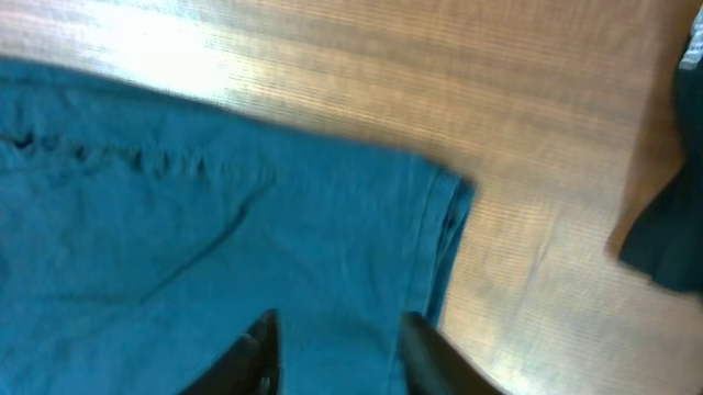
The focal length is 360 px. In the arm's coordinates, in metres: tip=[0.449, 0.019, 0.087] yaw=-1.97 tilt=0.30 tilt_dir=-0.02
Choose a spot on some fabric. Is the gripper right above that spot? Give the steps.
Fabric: pixel (196, 217)
Where the gripper would land: (369, 235)
Gap right in the picture ≈ -0.098 m
Gap up in the picture ≈ 0.006 m
Picture right, in the arm's axes = (cos(yaw), sin(yaw)) = (cos(-1.97), sin(-1.97)) = (-0.389, -0.921)
Picture up, in the arm's axes = (-sin(yaw), cos(yaw)) = (0.921, -0.389)
Move = gap right · picture right + gap up · picture up = -0.098 · (-0.389, -0.921) + 0.006 · (0.921, -0.389) = (0.044, 0.088) m
Target = tip + move = (0.449, 0.019) + (0.044, 0.088) = (0.493, 0.107) m
Distance to move = √(0.044² + 0.088²) = 0.098 m
Lined up (within 0.02 m)? 0.098 ≥ 0.02, so no
